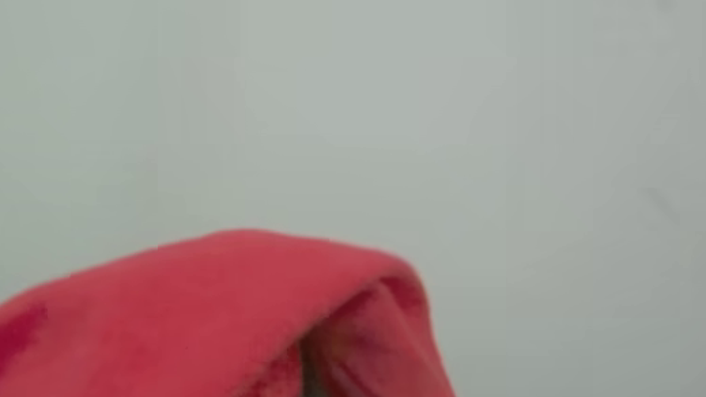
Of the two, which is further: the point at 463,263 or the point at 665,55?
the point at 463,263

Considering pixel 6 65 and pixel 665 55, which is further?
pixel 6 65

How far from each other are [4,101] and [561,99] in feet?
1.811

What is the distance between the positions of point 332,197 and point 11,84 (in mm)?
366

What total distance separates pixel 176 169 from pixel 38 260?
218 millimetres

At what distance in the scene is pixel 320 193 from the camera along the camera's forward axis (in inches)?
25.22

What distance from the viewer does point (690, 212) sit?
1.939ft

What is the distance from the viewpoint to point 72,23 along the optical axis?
2.094 feet

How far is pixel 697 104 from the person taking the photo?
568 mm

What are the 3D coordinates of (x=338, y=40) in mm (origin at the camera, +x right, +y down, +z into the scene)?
(-17, -139, 601)

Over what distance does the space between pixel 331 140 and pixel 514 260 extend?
199 millimetres

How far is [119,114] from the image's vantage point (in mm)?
655

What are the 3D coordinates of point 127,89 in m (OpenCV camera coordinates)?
(-0.229, -0.111, 0.647)

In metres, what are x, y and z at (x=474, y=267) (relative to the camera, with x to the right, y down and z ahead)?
(0.108, 0.065, 0.635)

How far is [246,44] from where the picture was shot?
0.615m

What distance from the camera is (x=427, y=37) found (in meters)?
0.588

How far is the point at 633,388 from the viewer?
0.641m

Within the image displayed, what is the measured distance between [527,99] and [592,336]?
226mm

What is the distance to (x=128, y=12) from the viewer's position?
62.6cm

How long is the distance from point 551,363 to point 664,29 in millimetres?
303

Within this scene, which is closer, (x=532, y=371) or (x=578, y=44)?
(x=578, y=44)
